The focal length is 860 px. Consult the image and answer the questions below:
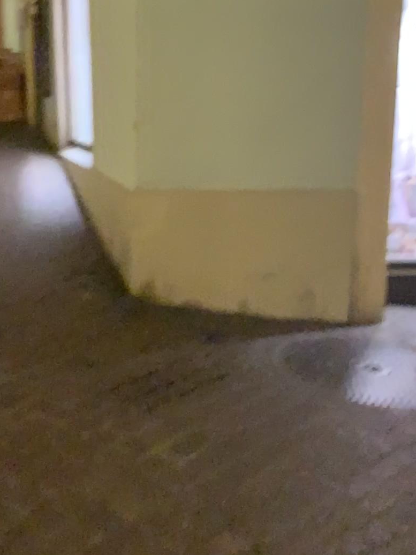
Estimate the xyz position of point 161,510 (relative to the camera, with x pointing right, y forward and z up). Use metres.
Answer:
(-0.13, 2.34, -0.64)

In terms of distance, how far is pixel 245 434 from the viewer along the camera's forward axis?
111 inches

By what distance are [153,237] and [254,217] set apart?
1.56 ft

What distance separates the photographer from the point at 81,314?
3.81m

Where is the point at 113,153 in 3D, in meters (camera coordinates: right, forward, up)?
(-0.50, 4.50, 0.65)

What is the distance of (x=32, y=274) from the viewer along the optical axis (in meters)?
4.33

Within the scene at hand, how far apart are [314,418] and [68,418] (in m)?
0.85

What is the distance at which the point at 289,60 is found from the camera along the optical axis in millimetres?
3921

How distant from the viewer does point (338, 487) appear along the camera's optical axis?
2538mm

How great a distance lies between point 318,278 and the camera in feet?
13.4

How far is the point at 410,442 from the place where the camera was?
113 inches

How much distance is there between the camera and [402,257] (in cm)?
473

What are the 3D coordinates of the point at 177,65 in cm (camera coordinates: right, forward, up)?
(-14, 390, 95)

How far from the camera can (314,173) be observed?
13.2 ft
